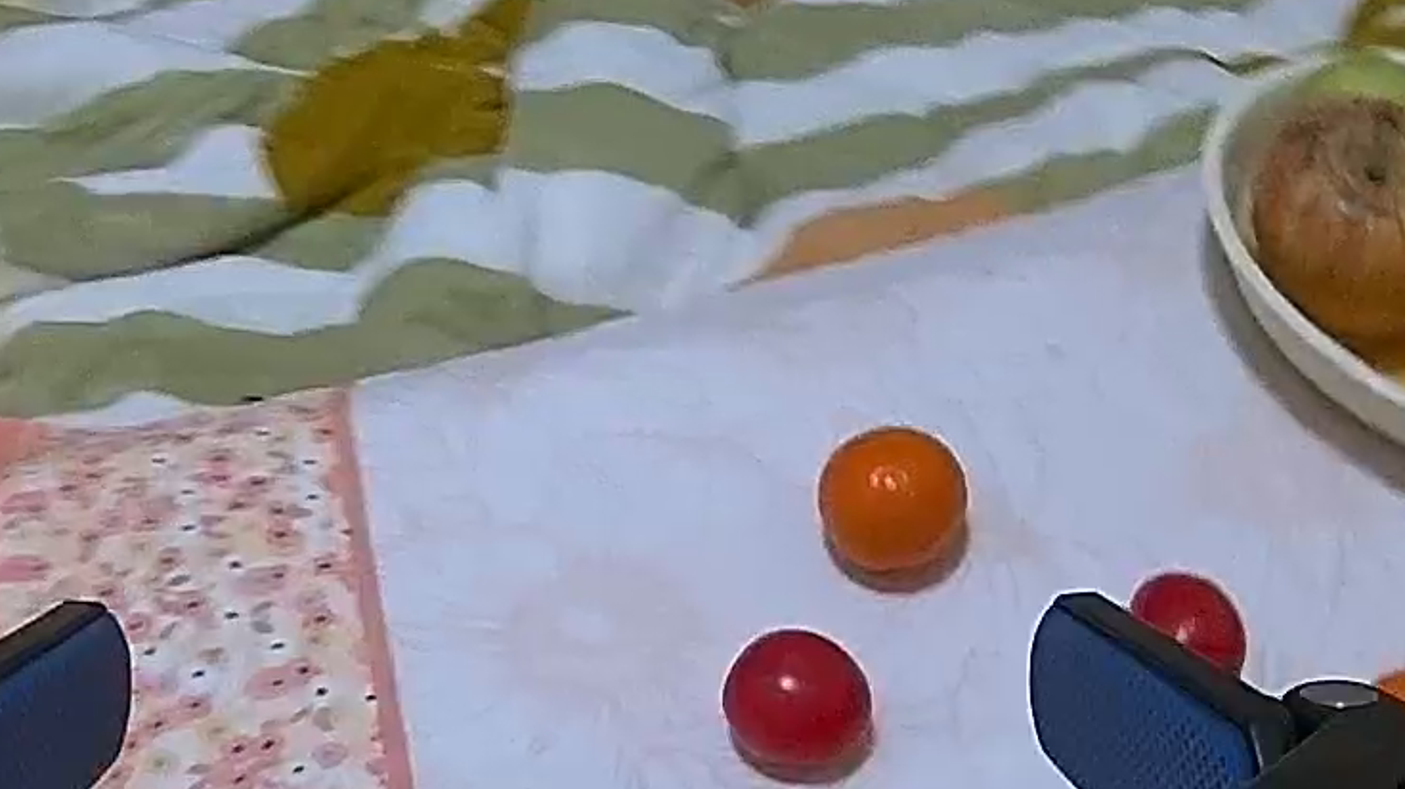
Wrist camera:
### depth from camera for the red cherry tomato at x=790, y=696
30.5 cm from the camera.

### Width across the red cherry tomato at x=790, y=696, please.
Looks like 3.3 cm.

